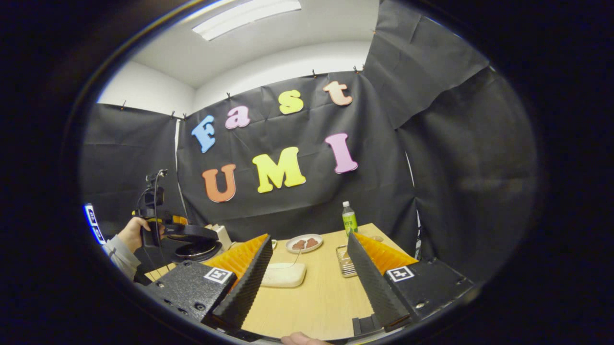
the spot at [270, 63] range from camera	54.6 inches.
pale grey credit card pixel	Not in frame.
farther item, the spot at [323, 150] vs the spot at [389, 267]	The spot at [323, 150].
